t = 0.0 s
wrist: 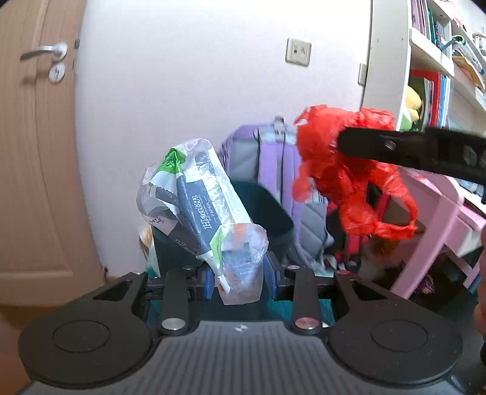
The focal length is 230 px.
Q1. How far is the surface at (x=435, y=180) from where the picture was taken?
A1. 39.2 cm

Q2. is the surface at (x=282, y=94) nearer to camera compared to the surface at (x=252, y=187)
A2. no

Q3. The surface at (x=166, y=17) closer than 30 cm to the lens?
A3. no

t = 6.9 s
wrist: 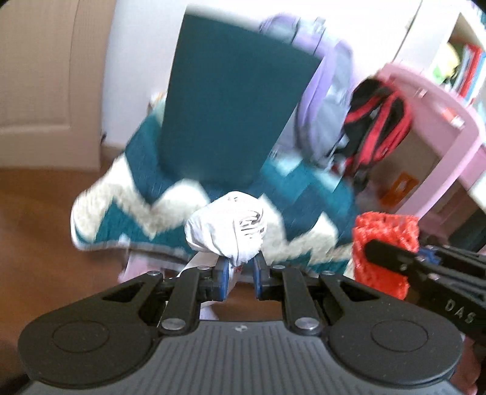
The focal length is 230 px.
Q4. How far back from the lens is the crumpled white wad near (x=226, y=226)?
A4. 13.3 cm

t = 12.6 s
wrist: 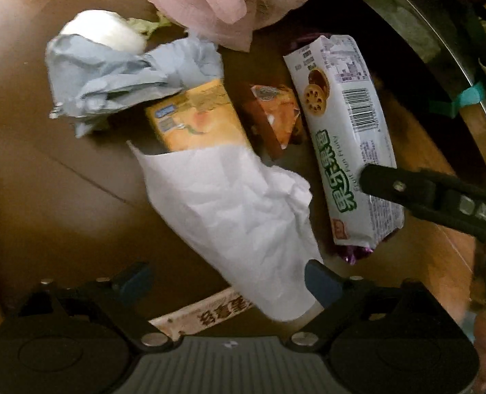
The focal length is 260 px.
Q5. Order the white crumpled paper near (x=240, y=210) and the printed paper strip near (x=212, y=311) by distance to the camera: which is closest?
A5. the white crumpled paper

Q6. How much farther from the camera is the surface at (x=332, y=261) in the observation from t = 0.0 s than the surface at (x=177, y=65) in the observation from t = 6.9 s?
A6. 37.0 cm

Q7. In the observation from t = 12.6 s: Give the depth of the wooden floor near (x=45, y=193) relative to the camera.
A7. 14.4 cm

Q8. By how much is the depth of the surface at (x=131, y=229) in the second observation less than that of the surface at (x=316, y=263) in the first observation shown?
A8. 21.0 cm

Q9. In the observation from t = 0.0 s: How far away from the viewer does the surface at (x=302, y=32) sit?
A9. 56.5 cm

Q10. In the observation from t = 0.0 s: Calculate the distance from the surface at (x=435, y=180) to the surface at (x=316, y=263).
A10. 41.9 cm

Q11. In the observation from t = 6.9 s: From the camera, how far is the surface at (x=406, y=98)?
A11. 52.3 cm

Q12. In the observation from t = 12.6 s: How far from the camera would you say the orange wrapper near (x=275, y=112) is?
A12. 16.2 cm

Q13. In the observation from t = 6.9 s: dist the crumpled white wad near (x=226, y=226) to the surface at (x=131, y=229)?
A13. 38.1 cm

